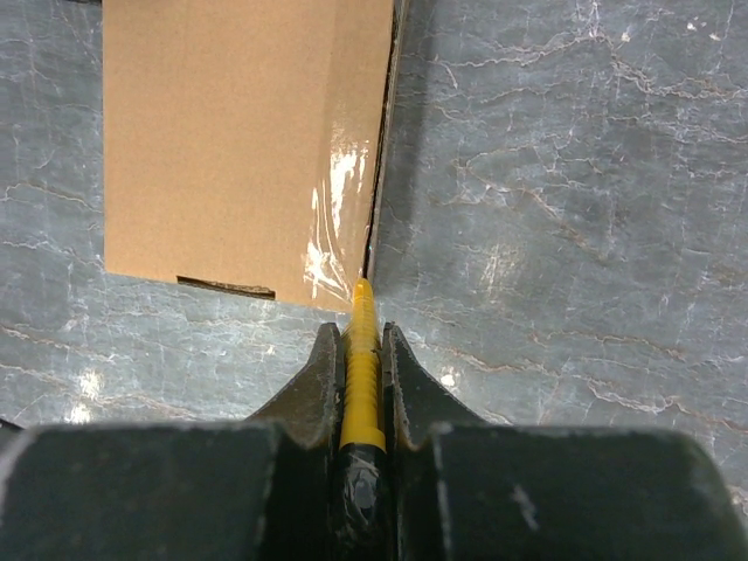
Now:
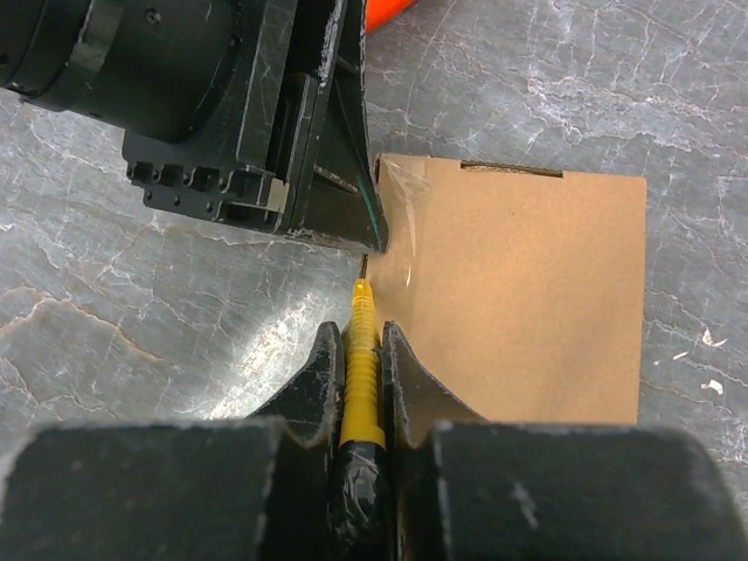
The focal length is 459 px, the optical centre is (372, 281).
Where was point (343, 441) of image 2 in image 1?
on the gripper
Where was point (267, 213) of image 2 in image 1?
moved
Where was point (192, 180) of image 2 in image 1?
moved
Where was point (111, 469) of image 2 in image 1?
on the gripper
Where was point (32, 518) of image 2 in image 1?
on the gripper
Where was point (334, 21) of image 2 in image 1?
out of view
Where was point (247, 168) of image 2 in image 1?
out of view
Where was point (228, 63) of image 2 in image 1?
out of view
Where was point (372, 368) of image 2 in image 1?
moved
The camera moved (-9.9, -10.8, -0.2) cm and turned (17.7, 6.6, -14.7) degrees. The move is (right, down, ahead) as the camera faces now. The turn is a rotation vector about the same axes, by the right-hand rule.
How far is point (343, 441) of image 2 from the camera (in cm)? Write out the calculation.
Match in image 1: it moves with the camera, so can't triangulate
Depth by eye ≈ 8.7 cm
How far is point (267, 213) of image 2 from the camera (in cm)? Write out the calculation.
Match in image 1: it moved, so can't triangulate
Depth by eye ≈ 14.3 cm
